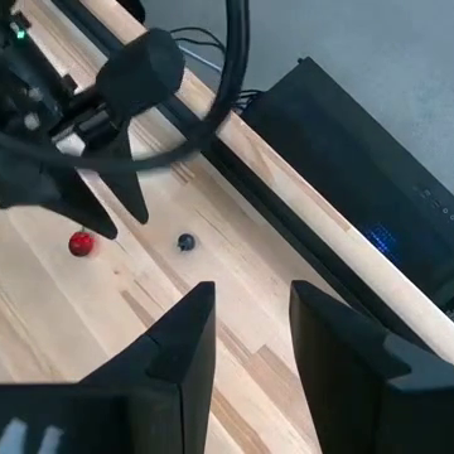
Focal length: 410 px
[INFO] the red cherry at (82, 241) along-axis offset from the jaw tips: 25.1 cm
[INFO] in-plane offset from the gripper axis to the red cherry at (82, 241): 13.5 cm to the left, 8.8 cm down
